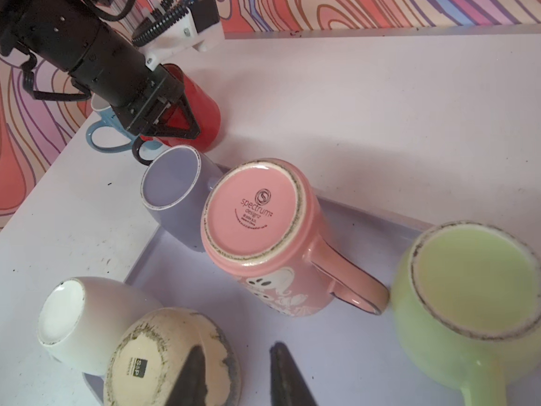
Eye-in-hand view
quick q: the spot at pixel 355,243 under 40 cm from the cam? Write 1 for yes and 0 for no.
1
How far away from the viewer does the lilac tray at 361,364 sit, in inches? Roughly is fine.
10 in
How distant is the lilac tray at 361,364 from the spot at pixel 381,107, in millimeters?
250 mm
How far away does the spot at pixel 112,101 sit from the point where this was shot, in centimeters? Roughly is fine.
28 cm
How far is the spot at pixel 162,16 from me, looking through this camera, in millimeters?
275 mm
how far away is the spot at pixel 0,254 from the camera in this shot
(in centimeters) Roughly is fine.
50 cm
